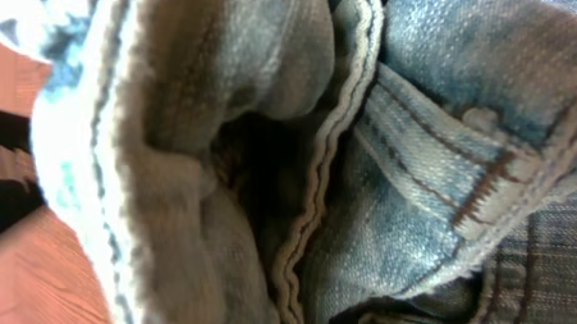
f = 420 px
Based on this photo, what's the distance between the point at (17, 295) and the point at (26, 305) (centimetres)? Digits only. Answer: 3.9
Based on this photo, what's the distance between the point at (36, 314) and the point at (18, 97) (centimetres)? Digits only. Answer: 31.7
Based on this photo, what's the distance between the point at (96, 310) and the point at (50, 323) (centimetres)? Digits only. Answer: 15.1
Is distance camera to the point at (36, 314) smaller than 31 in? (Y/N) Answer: Y.
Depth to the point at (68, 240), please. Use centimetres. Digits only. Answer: 51.0
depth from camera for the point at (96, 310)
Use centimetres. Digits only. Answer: 46.9
